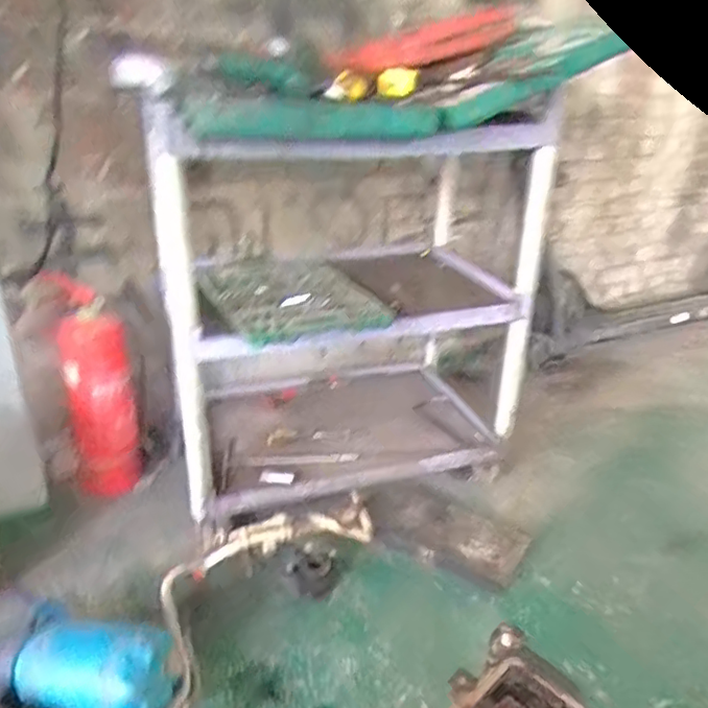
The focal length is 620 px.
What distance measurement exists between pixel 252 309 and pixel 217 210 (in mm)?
458

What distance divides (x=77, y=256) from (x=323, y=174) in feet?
1.949

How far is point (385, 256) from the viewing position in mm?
1461

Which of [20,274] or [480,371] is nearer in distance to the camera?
[20,274]

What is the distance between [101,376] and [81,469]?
0.307 meters

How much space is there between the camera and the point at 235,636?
3.450ft

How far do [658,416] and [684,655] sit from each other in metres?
0.766

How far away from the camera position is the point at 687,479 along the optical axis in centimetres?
143.3

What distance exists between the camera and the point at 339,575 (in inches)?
44.40

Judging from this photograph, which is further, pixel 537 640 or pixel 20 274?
pixel 20 274

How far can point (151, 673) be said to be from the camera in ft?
2.861

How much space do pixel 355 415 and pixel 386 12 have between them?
940mm

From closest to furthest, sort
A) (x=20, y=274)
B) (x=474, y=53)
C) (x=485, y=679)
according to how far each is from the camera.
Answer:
(x=485, y=679)
(x=474, y=53)
(x=20, y=274)

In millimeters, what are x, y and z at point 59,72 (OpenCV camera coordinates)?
(-557, -531, 1177)

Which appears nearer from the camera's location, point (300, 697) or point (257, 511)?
point (300, 697)

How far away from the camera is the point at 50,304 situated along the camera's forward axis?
1303 millimetres

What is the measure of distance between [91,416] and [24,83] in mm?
655

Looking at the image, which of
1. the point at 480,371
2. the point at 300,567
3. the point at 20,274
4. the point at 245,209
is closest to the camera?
the point at 300,567

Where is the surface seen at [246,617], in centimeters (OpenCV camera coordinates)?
(-18.6, 45.9, 108.6)

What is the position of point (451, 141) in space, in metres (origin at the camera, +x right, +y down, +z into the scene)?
(0.160, -0.347, 1.019)

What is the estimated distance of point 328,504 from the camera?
127.3 cm

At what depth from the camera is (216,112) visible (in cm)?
83.2

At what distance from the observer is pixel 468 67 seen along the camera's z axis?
1067 millimetres
